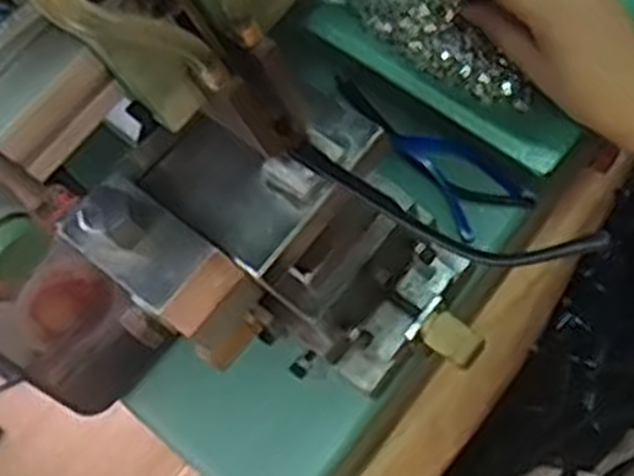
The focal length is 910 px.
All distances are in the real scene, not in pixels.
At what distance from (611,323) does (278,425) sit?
0.23 m

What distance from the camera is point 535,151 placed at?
45.7cm

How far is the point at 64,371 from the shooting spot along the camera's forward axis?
47.2cm

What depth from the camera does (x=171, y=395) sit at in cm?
49.0

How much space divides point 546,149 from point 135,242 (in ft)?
0.70

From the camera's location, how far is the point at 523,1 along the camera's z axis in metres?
0.42

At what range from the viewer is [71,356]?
1.540 feet

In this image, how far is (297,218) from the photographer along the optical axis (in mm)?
349

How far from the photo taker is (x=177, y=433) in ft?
1.59

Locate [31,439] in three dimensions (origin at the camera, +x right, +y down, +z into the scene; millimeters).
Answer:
(-151, 106, 554)

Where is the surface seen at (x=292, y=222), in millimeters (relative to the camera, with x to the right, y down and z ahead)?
(-8, -7, 350)

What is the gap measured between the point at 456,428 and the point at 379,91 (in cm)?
19.2

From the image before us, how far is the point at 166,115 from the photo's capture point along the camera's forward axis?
11.99 inches

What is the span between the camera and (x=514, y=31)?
44.4cm

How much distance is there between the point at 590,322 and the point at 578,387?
0.04 meters

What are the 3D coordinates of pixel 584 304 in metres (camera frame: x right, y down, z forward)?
(0.171, 0.043, 0.574)
